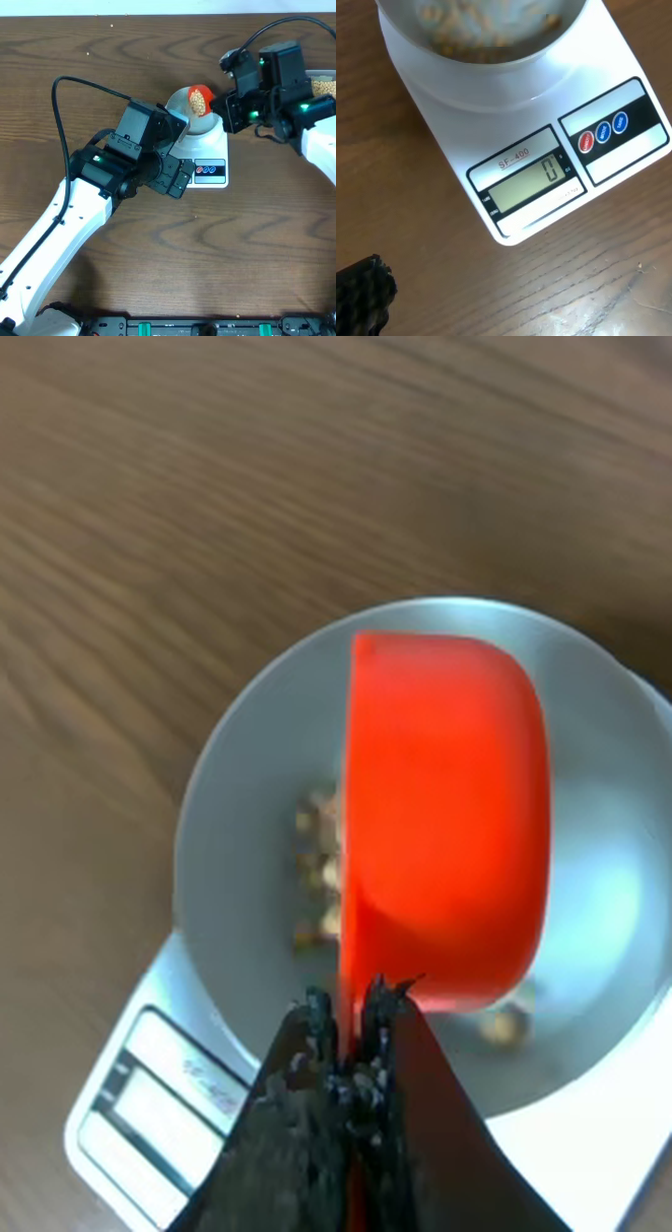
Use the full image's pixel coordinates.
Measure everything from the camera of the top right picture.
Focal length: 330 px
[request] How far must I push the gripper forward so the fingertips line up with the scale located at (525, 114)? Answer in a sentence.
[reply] The along-axis distance from the fingertips to the scale located at (525, 114) works out to 15 cm.
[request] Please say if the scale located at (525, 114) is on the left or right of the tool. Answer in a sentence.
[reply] To bring the tool in line with the scale located at (525, 114), nudge it left.
